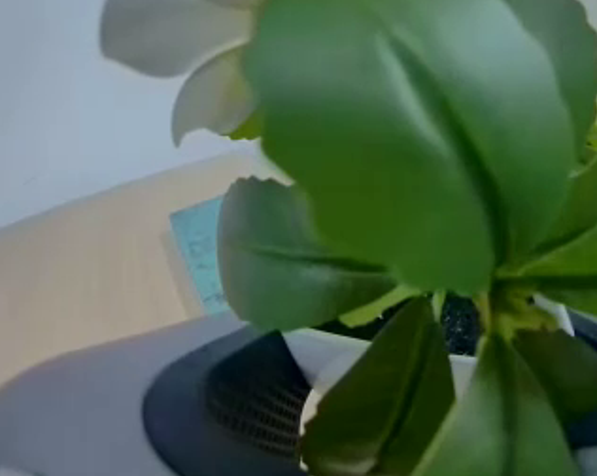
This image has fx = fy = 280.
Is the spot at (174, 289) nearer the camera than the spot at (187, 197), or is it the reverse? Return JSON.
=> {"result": "spot at (174, 289)"}
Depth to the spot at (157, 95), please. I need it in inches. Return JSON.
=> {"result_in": 26.5}
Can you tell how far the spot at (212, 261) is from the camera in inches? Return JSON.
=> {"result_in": 14.5}
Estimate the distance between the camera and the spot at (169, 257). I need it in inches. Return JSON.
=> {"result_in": 17.4}
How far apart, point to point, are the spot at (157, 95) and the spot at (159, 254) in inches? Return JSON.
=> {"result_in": 17.4}
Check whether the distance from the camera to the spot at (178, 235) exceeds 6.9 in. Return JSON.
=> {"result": true}
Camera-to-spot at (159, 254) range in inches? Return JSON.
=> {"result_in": 17.9}
